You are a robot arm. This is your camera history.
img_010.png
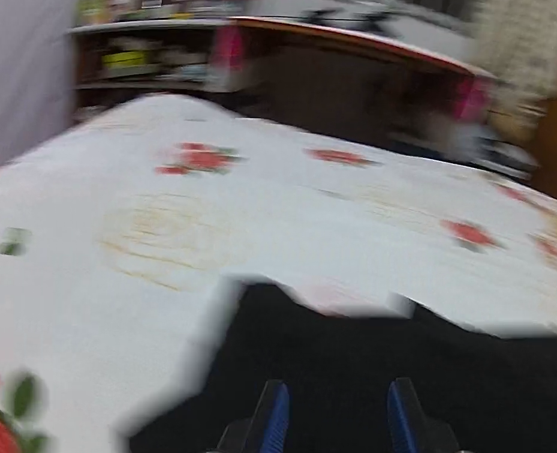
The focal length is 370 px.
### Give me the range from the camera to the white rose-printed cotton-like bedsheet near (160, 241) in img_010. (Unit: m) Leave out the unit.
0.41

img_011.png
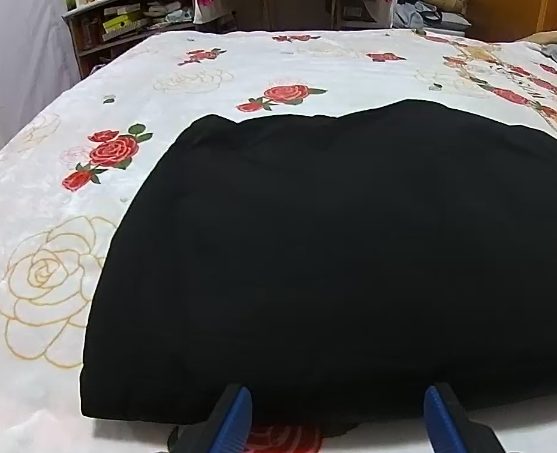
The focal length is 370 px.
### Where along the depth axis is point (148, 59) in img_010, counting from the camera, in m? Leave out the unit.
1.39

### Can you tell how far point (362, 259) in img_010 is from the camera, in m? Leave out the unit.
0.45

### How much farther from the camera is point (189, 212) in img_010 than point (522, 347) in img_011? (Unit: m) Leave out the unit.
0.30

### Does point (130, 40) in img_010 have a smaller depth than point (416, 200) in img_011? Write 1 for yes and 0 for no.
0

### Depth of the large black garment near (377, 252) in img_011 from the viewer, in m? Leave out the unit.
0.23

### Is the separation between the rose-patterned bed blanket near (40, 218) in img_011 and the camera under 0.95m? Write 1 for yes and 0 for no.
1

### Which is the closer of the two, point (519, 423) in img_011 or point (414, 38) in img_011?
point (519, 423) in img_011

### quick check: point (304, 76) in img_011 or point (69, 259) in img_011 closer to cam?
point (69, 259) in img_011

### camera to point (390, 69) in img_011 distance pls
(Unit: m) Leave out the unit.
0.80

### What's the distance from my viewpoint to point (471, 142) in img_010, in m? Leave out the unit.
1.32

